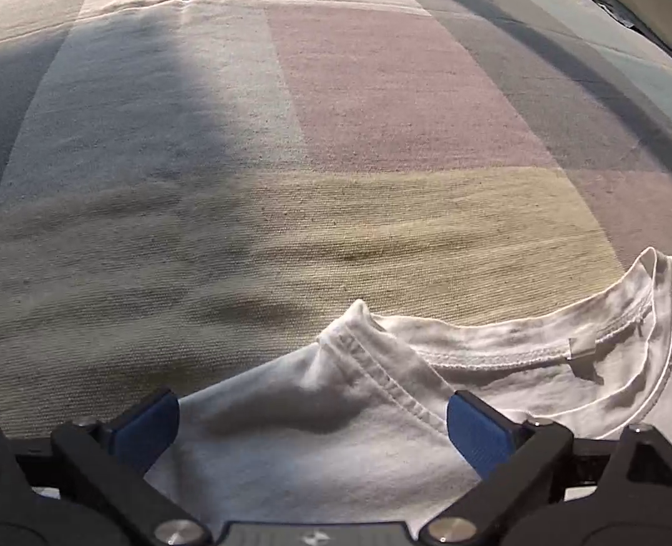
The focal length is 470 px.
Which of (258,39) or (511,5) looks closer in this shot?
(258,39)

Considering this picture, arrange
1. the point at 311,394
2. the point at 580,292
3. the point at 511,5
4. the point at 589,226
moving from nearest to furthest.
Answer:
1. the point at 311,394
2. the point at 580,292
3. the point at 589,226
4. the point at 511,5

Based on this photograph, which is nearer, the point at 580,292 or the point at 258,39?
the point at 580,292

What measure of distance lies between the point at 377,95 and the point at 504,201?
0.114 meters

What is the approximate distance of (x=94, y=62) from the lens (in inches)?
11.17

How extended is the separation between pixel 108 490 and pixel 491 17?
0.560 meters

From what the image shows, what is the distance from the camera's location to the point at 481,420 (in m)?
0.123

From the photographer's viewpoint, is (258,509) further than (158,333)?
No

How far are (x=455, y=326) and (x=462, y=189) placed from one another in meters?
0.092

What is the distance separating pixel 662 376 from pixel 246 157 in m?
0.254

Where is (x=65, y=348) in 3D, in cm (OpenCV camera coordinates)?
(-10.7, 3.0, 16.1)

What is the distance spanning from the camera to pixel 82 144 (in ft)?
0.756

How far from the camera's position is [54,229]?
7.60 inches

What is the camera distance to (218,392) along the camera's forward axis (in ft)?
0.533

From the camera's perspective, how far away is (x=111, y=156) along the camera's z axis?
0.226 m

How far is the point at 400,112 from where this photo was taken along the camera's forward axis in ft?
0.960

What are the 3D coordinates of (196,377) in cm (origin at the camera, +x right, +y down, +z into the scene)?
(-5.2, 3.9, 16.5)

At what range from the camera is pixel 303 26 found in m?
0.354

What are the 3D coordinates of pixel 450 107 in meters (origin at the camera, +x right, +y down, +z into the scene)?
(0.082, -0.117, 0.307)

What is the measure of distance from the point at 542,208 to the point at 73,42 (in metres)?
0.373

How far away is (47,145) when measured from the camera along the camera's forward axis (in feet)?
0.744

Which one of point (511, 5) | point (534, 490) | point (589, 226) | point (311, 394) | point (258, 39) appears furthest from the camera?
point (511, 5)

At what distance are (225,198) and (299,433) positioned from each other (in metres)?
0.119
